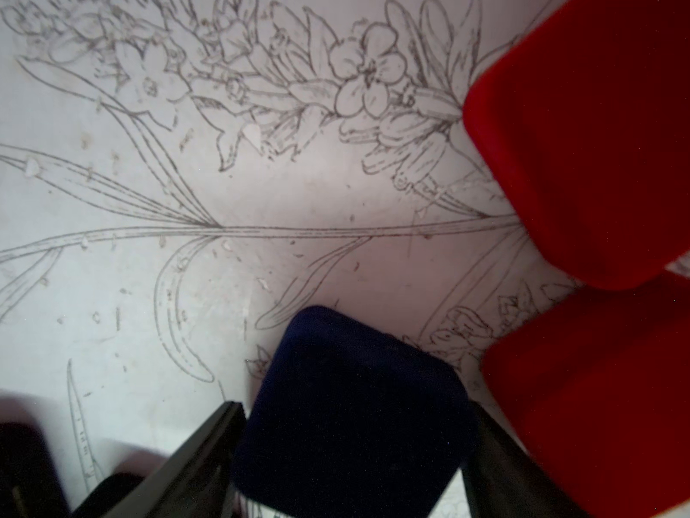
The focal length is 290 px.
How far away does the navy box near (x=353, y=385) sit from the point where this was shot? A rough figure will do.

3 inches

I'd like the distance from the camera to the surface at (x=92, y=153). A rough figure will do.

3 inches

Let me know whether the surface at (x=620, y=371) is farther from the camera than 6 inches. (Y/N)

N

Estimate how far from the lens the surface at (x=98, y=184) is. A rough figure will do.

4 inches

